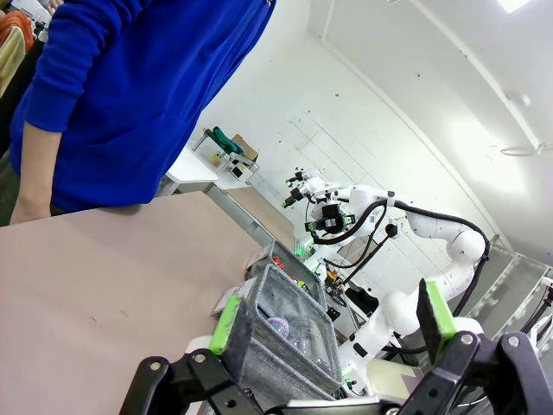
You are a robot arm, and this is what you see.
- From the camera's viewpoint, is the point at (228,287) closer in than the point at (326,252)? Reply YES or NO.
- YES
- Which object has the greater depth, the point at (516,316) or the point at (179,143)?
- the point at (516,316)
- distance camera the point at (497,74)
- 1.80 m
- The point at (100,271) is it farther from camera than the point at (244,182)? Reply YES or NO.
- NO
- What's the length of the vector from the point at (244,182) to the point at (497,74)?
- 2.32 m
